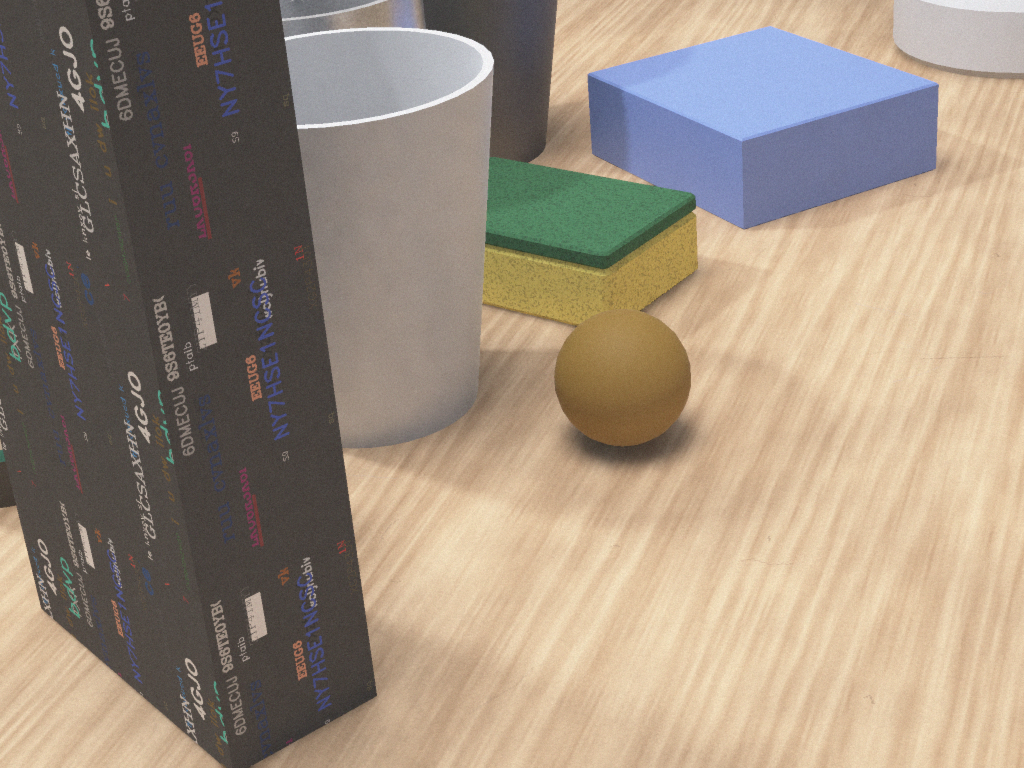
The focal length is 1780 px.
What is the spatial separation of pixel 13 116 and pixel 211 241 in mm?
51

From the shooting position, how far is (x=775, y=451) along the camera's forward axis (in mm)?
513

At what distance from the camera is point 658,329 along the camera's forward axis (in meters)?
0.507

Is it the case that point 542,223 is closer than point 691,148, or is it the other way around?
point 542,223

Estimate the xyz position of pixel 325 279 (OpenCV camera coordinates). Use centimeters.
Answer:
(-5.2, -2.9, 50.0)

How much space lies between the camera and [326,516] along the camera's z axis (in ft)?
1.300

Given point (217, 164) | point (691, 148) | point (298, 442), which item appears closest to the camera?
point (217, 164)

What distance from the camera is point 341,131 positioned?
474mm

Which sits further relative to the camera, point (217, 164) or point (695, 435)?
point (695, 435)

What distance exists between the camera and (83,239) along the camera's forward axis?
1.179 feet

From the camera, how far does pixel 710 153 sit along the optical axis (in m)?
0.661

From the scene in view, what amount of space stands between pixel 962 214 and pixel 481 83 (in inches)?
9.29

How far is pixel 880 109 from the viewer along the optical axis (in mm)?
669

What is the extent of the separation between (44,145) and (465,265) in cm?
18.1

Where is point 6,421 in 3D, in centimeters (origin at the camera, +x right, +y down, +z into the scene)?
(-12.4, 0.9, 43.7)

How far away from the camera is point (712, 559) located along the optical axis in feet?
1.529

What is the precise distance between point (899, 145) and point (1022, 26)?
0.130 meters
